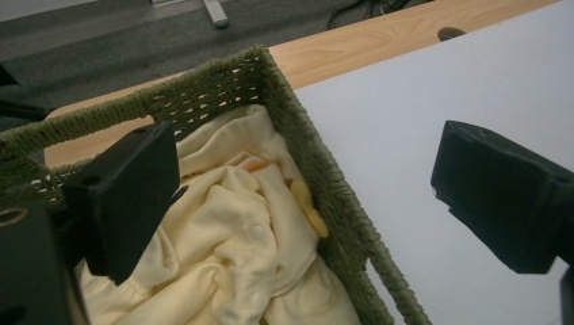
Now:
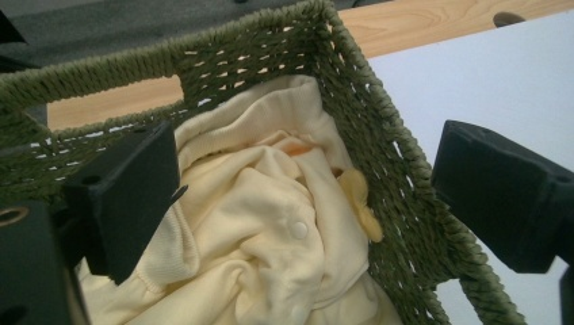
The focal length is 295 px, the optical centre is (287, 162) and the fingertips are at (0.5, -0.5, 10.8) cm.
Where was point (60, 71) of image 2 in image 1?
[55, 122]
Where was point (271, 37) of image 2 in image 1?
[223, 78]
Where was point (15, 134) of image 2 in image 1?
[21, 174]
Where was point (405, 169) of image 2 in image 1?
[326, 175]
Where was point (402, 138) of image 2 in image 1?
[320, 152]
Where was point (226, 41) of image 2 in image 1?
[186, 86]
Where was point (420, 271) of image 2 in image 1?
[351, 255]
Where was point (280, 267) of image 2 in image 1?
[242, 264]
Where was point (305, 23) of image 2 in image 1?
[249, 65]
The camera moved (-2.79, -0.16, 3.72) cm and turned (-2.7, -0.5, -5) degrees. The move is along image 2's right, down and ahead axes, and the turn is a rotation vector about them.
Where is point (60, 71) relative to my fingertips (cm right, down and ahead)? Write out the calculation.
Same point in image 1: (55, 122)
Lens distortion: small
Without the rotation = (55, 122) rotated by (2.7, 0.5, 5) degrees = (62, 88)
Shift in y = 88 - 71 = 17 px
Pixels from centre = 88 - 162 = -74 px
Depth = (focal length × move down - pixels from centre × move ahead) / shift = (295 × (-0.16) - (-74) × 3.72) / 17 = (-47.2 - (-275.28)) / 17 = 228.08 / 17 = 13.4 cm
Right of the camera = (x - centre x) × depth / focal length = (60 - 287) × 13.4 / 295 = -10.3 cm
Down from the camera = (y - centre y) × depth / focal length = (71 - 162) × 13.4 / 295 = -4.1 cm
From the fingertips = (right, down, depth) - fingertips = (-10.3, -4.1, 13.4) - (0.5, -0.5, 10.8) = (-10.8, -3.6, 2.6) cm
If I closed now, would that point be between the fingertips? no
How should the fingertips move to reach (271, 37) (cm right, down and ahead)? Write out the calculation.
Same point in image 1: (223, 78)
Lens distortion: small
Without the rotation = (223, 78) rotated by (2.7, 0.5, 5) degrees = (233, 58)
Shift in x = 233 - 271 = -38 px
Pixels from centre = 233 - 287 = -54 px
Depth = (focal length × move right - pixels from centre × move ahead) / shift = (295 × (-2.79) - (-54) × 3.72) / (-38) = (-823.05 - (-200.88)) / (-38) = -622.17 / (-38) = 16.4 cm
Right of the camera = (x - centre x) × depth / focal length = (271 - 287) × 16.4 / 295 = -0.9 cm
Down from the camera = (y - centre y) × depth / focal length = (37 - 162) × 16.4 / 295 = -6.9 cm
From the fingertips = (right, down, depth) - fingertips = (-0.9, -6.9, 16.4) - (0.5, -0.5, 10.8) = (-1.4, -6.4, 5.6) cm
If I closed now, would that point be between the fingertips? no
